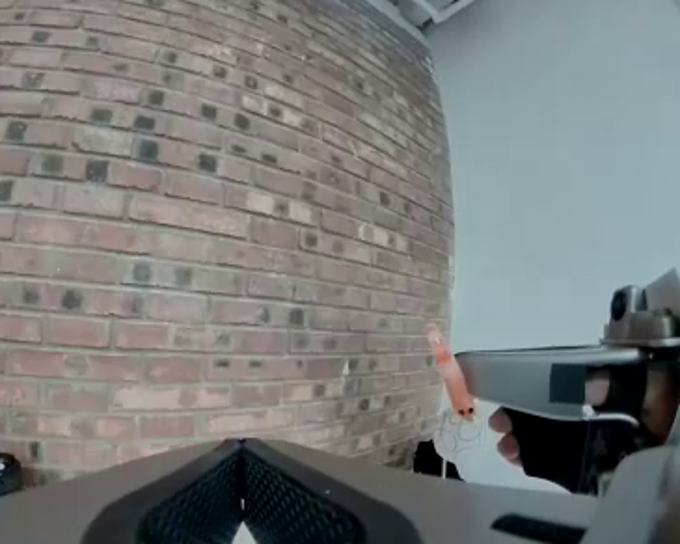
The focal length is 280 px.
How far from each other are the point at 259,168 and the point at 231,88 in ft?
0.647

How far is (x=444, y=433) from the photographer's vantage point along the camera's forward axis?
1.864ft

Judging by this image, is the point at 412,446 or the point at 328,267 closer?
the point at 328,267

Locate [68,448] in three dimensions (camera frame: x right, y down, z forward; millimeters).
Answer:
(-437, 303, 268)

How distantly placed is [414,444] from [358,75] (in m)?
1.235

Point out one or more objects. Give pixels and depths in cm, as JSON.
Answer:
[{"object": "shrimp", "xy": [449, 375], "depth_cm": 14.9}]

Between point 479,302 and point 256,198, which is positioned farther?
point 479,302

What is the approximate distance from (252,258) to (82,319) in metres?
0.338

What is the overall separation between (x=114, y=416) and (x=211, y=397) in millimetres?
187

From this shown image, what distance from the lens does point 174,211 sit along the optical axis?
1.445 feet

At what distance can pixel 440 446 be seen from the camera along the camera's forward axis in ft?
1.866

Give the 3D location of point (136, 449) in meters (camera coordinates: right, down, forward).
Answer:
(-0.344, 0.326, 0.354)

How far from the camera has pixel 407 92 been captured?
102.6cm

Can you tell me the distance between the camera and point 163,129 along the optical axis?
433 mm

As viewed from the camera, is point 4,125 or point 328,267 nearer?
point 4,125

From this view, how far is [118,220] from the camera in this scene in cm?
37.2

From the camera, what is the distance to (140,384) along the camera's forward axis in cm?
37.5

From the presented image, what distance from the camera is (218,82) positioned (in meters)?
0.519
